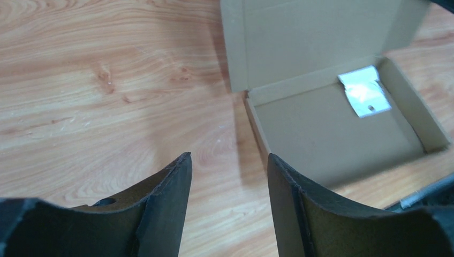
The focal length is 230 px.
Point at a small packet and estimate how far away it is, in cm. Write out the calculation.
Position in the image: (364, 93)
Endpoints: (356, 70), (373, 114)
Size in the image = sqrt((373 - 356)**2 + (114 - 70)**2) = 47 px
Physical size ~ 6.4 cm
Distance = focal length * physical size / size in the image = 230 * 6.4 / 47 = 31.3 cm
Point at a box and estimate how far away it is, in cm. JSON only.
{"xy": [300, 41], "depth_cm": 25.5}
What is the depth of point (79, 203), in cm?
24.7
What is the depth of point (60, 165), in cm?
24.4
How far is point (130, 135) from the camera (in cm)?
26.7
